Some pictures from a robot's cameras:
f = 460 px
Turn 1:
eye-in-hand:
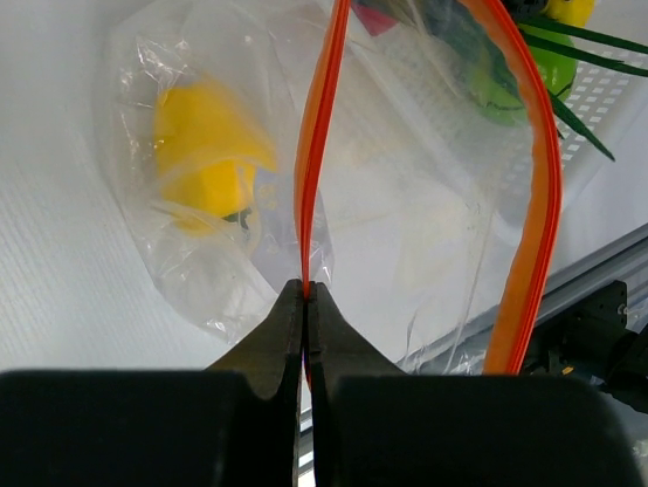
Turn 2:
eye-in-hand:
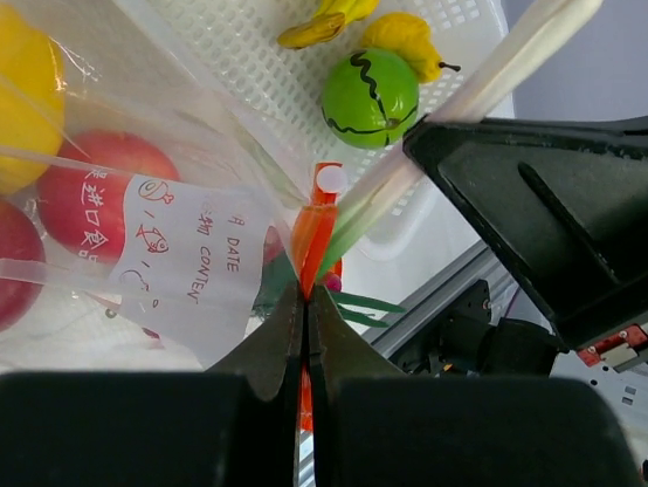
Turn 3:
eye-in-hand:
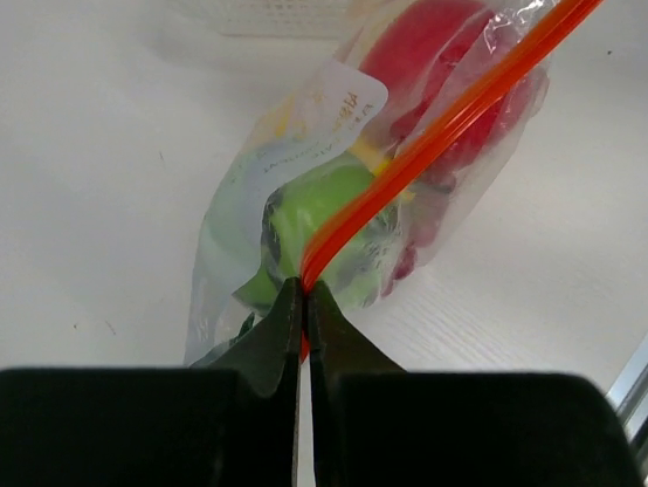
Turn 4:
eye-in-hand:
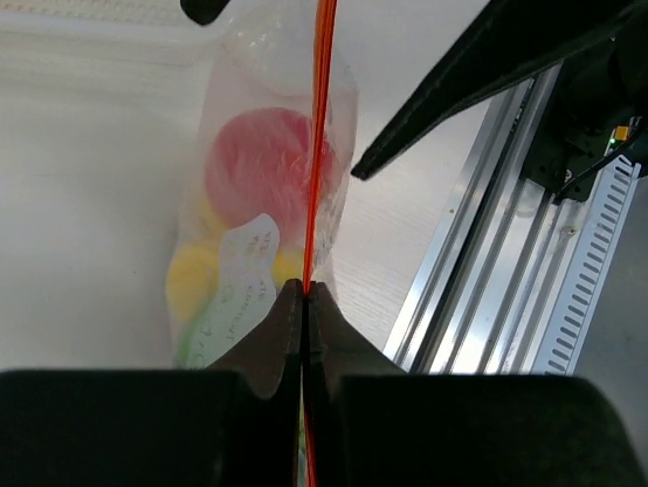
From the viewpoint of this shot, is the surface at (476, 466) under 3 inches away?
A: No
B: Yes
B
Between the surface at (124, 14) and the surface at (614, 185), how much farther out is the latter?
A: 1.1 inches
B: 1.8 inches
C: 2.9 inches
C
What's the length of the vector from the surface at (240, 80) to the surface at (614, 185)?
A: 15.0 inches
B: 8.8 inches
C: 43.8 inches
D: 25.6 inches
A
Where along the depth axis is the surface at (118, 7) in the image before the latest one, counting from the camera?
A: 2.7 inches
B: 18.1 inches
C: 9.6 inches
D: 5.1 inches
B
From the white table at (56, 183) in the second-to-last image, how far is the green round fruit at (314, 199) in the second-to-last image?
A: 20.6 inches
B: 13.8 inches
B
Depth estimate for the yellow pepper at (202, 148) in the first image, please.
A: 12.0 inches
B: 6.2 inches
A
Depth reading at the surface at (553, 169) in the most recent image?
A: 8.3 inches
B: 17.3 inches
B
